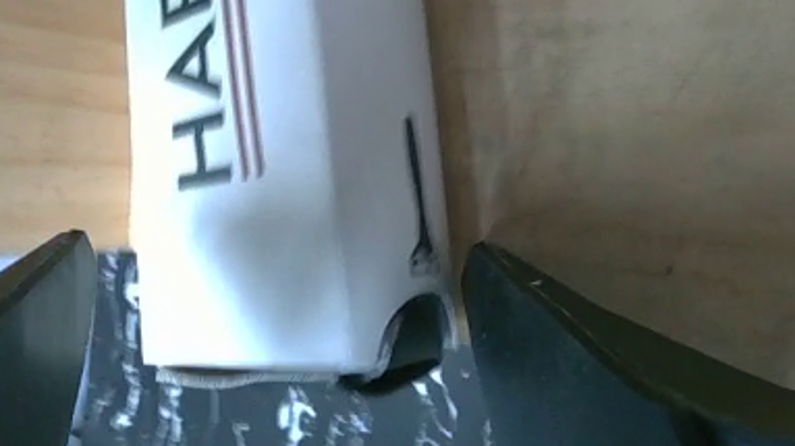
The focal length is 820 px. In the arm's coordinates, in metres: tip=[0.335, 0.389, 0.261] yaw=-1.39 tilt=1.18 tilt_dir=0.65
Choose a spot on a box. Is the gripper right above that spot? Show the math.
Box: at (287, 227)
Spot straight below the gripper: (270, 264)
Offset right in the picture ≈ 0.007 m
Offset up in the picture ≈ 0.007 m
Picture right, in the arm's axes = (cos(yaw), sin(yaw)) = (cos(-1.39), sin(-1.39)) = (0.180, -0.984)
Picture up, in the arm's axes = (-sin(yaw), cos(yaw)) = (0.984, 0.180)
Move = offset right · picture right + offset up · picture up = 0.007 · (0.180, -0.984) + 0.007 · (0.984, 0.180) = (0.008, -0.006) m
Goal = tip + move = (0.335, 0.389) + (0.008, -0.006) = (0.343, 0.383) m
Length of the move = √(0.008² + (-0.006)²) = 0.010 m
Lined up (within 0.02 m)? 0.010 < 0.02, so yes
